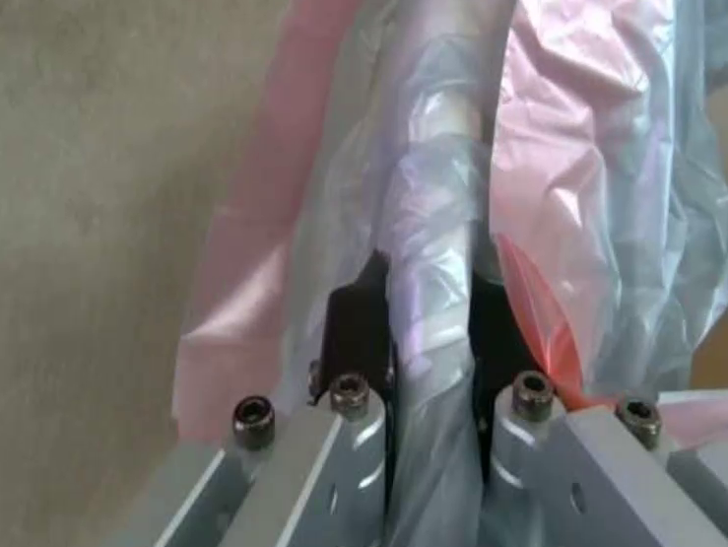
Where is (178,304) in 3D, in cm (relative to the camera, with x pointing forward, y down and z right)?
(34.4, 1.6, -13.2)

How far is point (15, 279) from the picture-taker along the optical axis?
33.2cm

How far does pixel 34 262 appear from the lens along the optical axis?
0.34 meters

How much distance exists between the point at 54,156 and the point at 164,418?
167 mm

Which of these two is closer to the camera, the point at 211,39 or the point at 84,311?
the point at 84,311

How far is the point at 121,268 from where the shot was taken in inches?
13.51

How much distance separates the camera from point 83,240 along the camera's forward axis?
343 mm

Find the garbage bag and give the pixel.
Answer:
(528, 170)

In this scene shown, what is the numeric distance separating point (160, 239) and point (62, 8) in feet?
0.54

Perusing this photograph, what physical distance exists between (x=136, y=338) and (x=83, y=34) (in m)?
0.19

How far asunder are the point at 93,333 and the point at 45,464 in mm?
67

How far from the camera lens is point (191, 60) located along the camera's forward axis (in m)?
0.39

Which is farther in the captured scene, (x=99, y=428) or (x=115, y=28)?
(x=115, y=28)

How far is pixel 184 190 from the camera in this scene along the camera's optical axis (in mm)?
363

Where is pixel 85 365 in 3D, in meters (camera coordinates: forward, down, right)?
(0.326, 0.046, -0.188)

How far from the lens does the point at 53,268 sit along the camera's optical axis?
33.7cm

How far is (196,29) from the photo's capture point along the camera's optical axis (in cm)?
39.3

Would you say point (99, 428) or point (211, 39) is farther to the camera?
point (211, 39)
